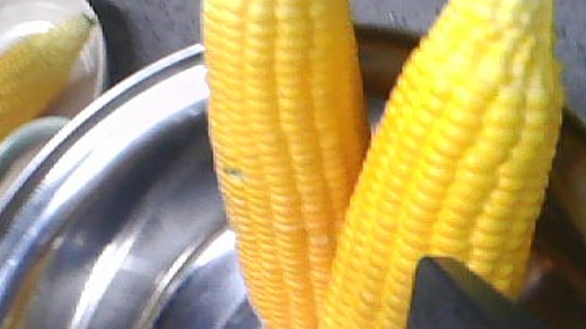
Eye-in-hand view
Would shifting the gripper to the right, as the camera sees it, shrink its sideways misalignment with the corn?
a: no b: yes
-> b
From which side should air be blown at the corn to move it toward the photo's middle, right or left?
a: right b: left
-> a
